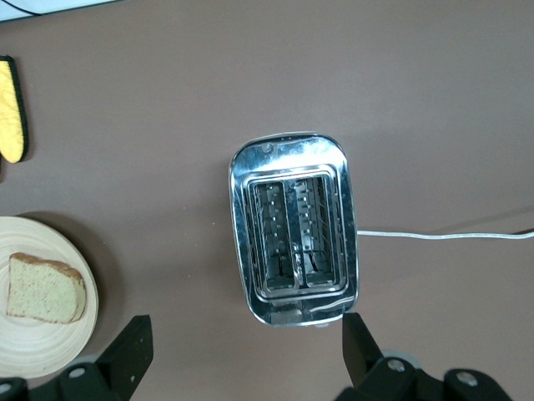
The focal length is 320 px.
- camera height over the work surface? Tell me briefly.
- The camera is at 58.1 centimetres.
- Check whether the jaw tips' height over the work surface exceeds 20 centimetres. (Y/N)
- Y
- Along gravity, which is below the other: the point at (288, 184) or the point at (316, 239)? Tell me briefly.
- The point at (316, 239) is lower.
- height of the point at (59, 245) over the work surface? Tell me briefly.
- Its height is 3.3 centimetres.
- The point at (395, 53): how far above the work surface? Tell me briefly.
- Its height is 0.0 centimetres.
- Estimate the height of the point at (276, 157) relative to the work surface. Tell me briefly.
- Its height is 18.4 centimetres.
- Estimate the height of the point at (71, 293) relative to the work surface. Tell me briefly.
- It's 3.8 centimetres up.
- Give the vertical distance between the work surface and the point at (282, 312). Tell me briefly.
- It's 18.1 centimetres up.
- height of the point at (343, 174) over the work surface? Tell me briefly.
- It's 18.0 centimetres up.
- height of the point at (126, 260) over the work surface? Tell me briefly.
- It's 0.0 centimetres up.
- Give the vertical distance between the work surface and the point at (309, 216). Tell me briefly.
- It's 9.4 centimetres up.
